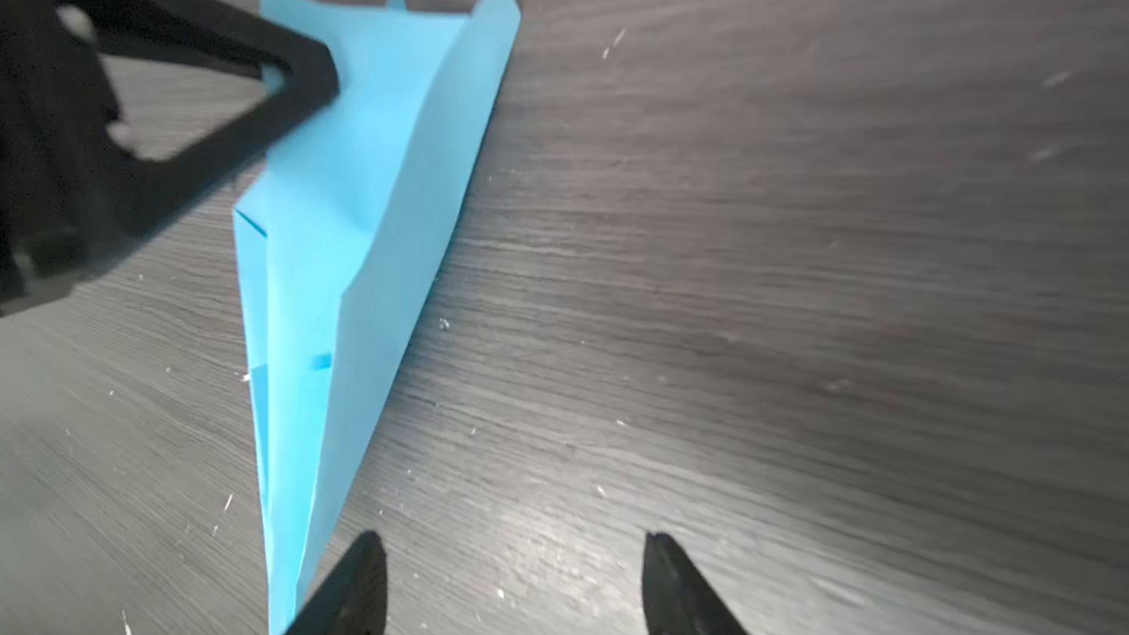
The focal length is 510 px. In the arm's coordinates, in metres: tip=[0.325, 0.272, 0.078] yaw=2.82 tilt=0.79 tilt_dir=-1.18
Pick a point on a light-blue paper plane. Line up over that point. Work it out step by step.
Light-blue paper plane: pixel (350, 207)
Where the gripper would land: (629, 473)
Gap right in the image ≈ -0.069 m
Gap up in the image ≈ 0.072 m
Image right, in the arm's axes = (cos(yaw), sin(yaw)) = (cos(2.82), sin(2.82)) = (-0.949, 0.316)
Image up, in the arm's axes = (-sin(yaw), cos(yaw)) = (-0.316, -0.949)
Move = gap right × image right + gap up × image up = -0.069 × (-0.949, 0.316) + 0.072 × (-0.316, -0.949) = (0.043, -0.090) m
Goal = tip + move = (0.325, 0.272) + (0.043, -0.090) = (0.368, 0.182) m
Length of the move = √(0.043² + (-0.090)²) = 0.100 m
Lined up to begin with (within 0.02 m)? 0.100 ≥ 0.02, so no
